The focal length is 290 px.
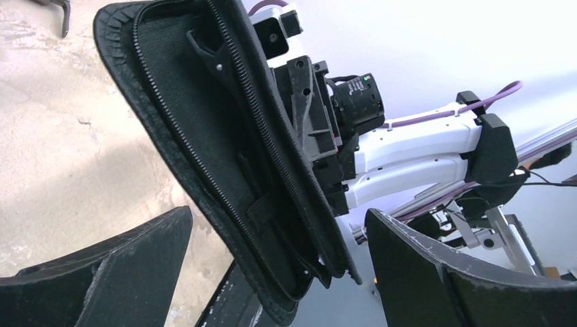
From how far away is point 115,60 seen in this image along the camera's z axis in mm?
115

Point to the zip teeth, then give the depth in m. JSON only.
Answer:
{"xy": [204, 170], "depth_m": 0.136}

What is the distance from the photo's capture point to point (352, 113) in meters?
0.365

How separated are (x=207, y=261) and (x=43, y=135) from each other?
0.752ft

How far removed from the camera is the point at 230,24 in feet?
0.432

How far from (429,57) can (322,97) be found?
47.6 cm

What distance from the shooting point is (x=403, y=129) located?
16.29 inches

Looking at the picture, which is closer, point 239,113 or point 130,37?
point 130,37

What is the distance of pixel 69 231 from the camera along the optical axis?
26.9 centimetres

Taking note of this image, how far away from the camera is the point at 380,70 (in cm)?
68.5

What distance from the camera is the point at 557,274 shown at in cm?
241.4

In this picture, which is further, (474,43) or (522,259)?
(474,43)

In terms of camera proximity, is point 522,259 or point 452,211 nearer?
point 522,259

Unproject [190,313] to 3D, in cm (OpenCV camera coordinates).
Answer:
(-11.5, 16.4, 32.3)

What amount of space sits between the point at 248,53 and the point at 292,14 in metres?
0.198

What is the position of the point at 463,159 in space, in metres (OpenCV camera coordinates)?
(0.255, -0.010, 0.433)

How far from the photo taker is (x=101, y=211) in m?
0.302

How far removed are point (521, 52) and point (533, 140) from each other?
0.201 meters
